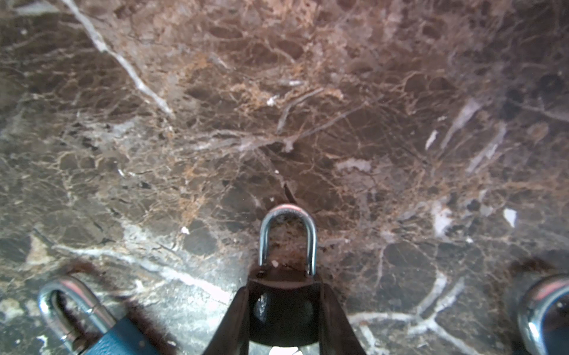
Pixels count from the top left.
I need the actual distance from the point at x=485, y=243 to the silver shackle at x=283, y=304, not the on-screen one.
A: 0.561 metres
B: 0.312 metres
C: 0.097 metres
D: 0.174 metres
C
Using depth, how far is the point at x=84, y=214 from the point at x=221, y=182?
A: 0.071 metres
B: 0.147 metres
A
please estimate depth for the silver shackle at x=283, y=304
A: 0.044 metres
B: 0.083 metres
C: 0.156 metres
B
Give the depth of the point at x=485, y=243 relative to the camera.
A: 0.060 metres
B: 0.141 metres
C: 0.092 metres
C
How far is the point at x=59, y=235 located from the point at x=485, y=84?
A: 0.211 metres
B: 0.332 metres
C: 0.134 metres
A
